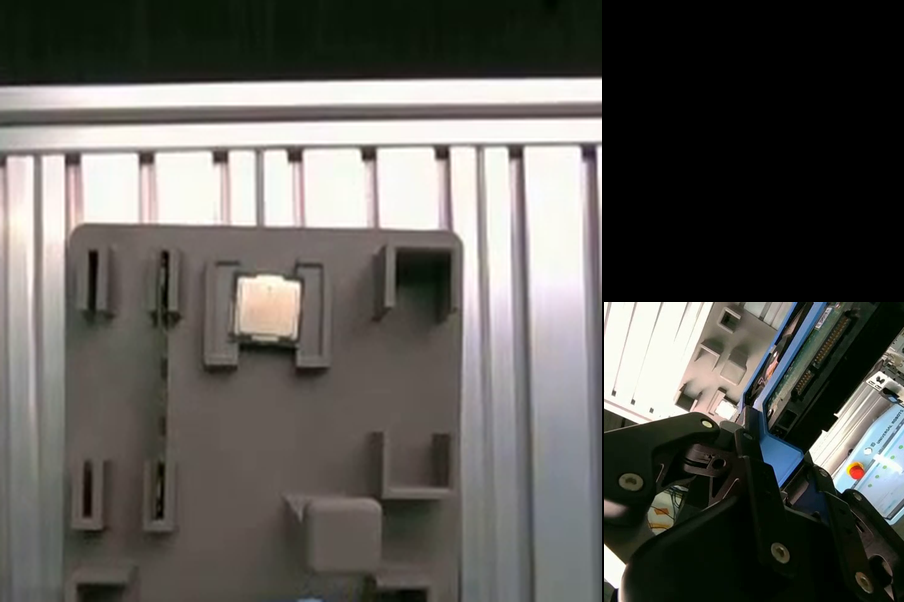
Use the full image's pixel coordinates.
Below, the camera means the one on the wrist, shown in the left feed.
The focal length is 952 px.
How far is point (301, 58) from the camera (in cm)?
133.5
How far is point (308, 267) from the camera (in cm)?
49.1
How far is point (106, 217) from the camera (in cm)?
50.5
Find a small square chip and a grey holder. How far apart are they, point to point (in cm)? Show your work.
Small square chip: at (262, 305), depth ≈ 48.5 cm
Grey holder: at (262, 439), depth ≈ 49.5 cm
Difference in the image plane ≈ 6.9 cm
Depth difference = 49.5 - 48.5 = 1.0 cm
Distance = √(difference in the image plane² + depth difference²) = √(6.9² + 1.0²) = 7.0 cm
